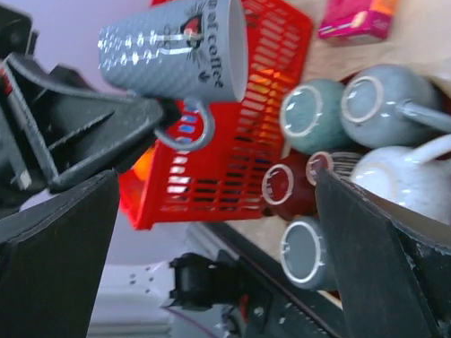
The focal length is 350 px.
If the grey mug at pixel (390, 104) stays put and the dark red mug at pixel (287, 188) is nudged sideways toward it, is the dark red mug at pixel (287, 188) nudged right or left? Right
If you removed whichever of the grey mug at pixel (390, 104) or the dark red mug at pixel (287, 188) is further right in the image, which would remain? The dark red mug
